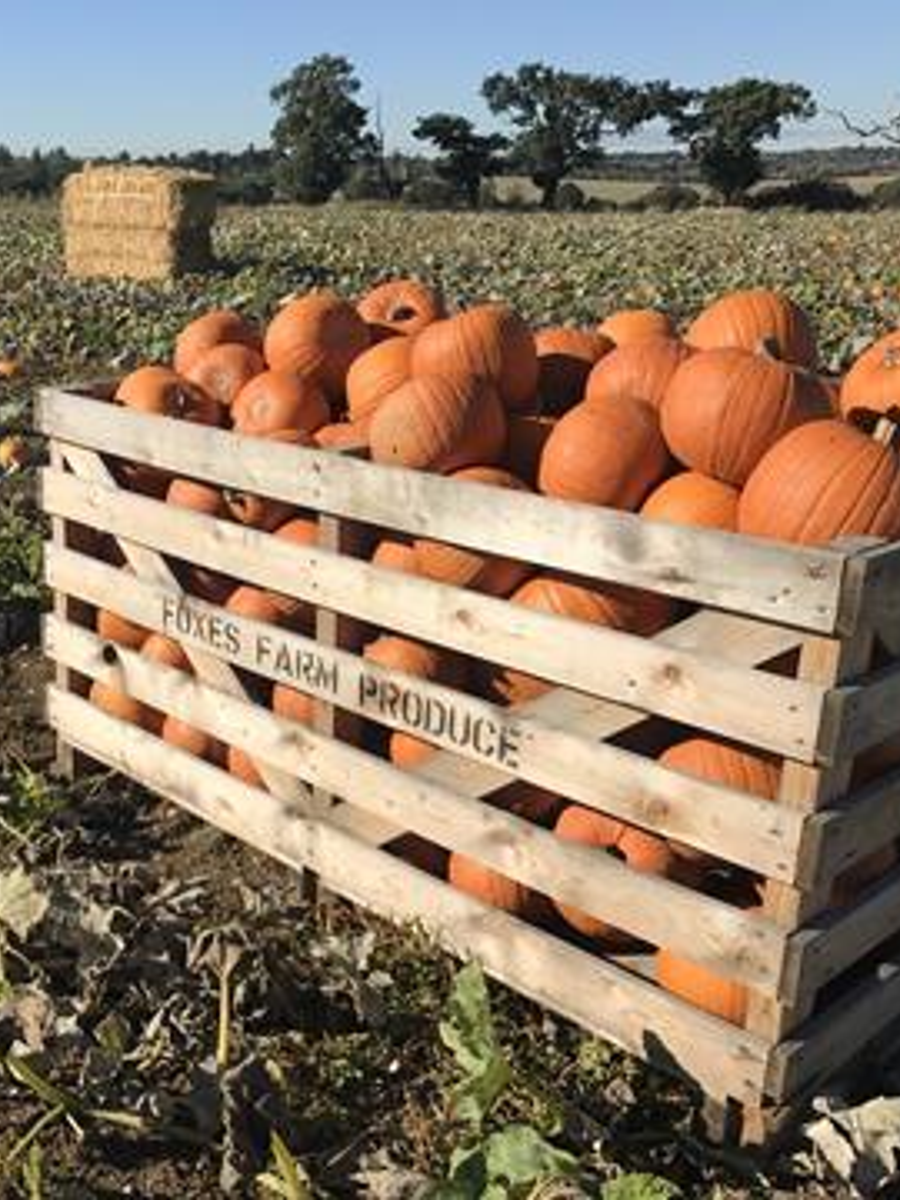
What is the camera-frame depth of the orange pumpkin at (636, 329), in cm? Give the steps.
Edge pixels: (597, 330), (671, 321)
Real span parallel to the image plane ~ 23.4 cm
Apparent span = sqrt((671 - 597)**2 + (330 - 321)**2) = 75 px
Focal length ~ 1440 px
Depth = focal length * real span / apparent span = 1440 * 23.4 / 75 = 449.3 cm
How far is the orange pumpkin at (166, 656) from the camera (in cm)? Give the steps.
Edge pixels: (141, 646), (192, 668)
Real span parallel to the image plane ~ 18.5 cm
Apparent span = sqrt((192 - 141)**2 + (668 - 646)**2) = 56 px
Depth = focal length * real span / apparent span = 1440 * 18.5 / 56 = 475.7 cm
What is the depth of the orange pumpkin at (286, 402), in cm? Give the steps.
Edge pixels: (230, 409), (331, 410)
Real span parallel to the image plane ~ 31.8 cm
Apparent span = sqrt((331 - 230)**2 + (410 - 409)**2) = 101 px
Depth = focal length * real span / apparent span = 1440 * 31.8 / 101 = 453.4 cm
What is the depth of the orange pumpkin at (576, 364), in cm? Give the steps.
Edge pixels: (559, 325), (559, 414)
Real span parallel to the image plane ~ 28.2 cm
Apparent span = 414 - 325 = 89 px
Depth = focal length * real span / apparent span = 1440 * 28.2 / 89 = 456.3 cm
